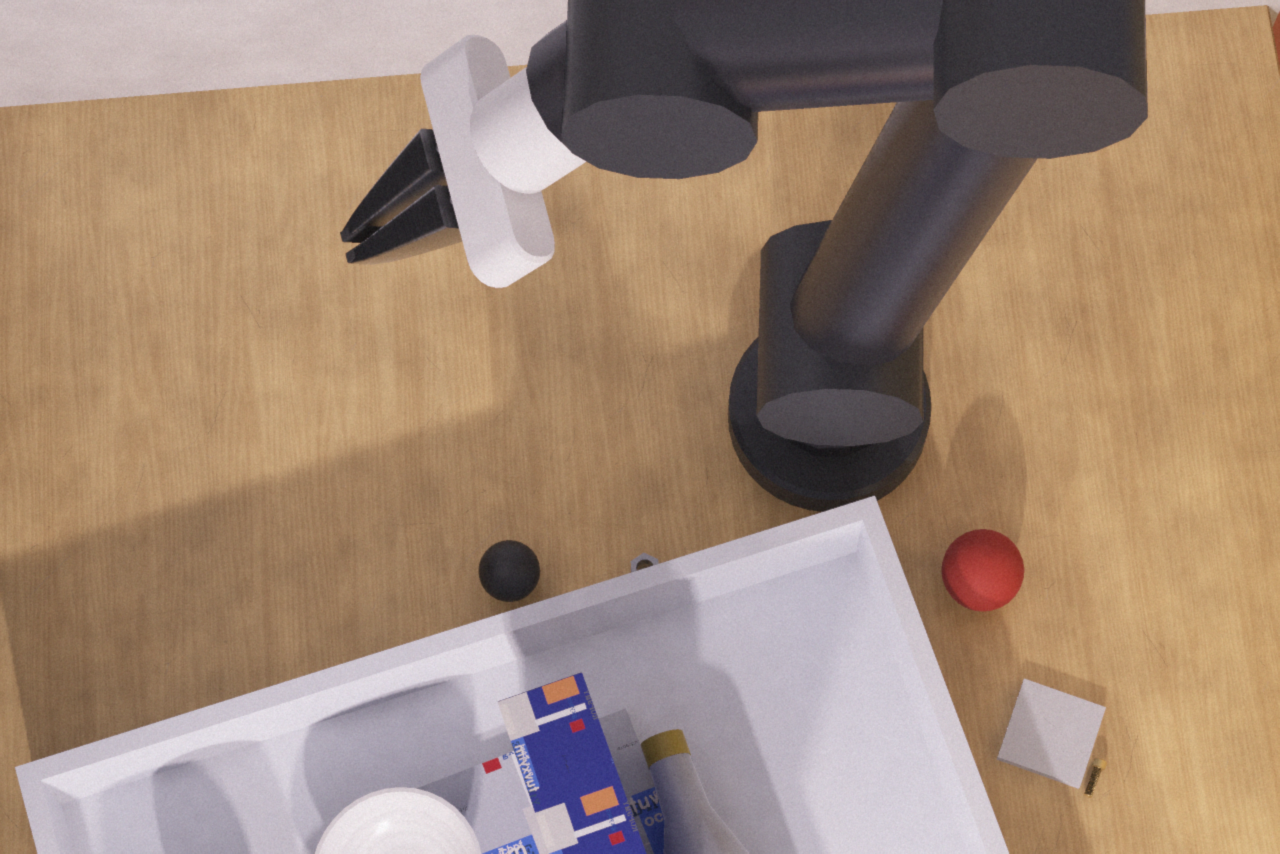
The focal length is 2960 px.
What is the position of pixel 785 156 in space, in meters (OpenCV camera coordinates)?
(0.107, -0.199, 2.177)

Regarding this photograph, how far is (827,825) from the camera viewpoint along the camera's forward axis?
200.3cm

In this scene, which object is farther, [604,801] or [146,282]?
[146,282]

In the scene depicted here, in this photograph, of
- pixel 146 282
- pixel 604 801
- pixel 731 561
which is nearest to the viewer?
pixel 604 801

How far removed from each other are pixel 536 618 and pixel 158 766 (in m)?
0.28

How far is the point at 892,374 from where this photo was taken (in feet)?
6.22

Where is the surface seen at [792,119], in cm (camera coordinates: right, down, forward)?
(11.3, -22.7, 218.7)

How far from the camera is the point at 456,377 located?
6.950ft

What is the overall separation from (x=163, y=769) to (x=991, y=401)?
634 millimetres

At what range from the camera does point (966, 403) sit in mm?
2110

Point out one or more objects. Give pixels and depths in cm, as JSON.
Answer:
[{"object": "ball", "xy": [509, 571], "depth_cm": 202.5}, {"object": "bolt", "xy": [1094, 776], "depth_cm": 201.0}]

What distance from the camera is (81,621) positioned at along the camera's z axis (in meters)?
2.06

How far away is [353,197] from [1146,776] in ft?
2.31

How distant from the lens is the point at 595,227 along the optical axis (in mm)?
2158

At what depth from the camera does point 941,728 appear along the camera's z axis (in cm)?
195.2

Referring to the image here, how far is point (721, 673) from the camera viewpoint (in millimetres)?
2040

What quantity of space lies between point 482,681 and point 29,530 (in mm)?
339
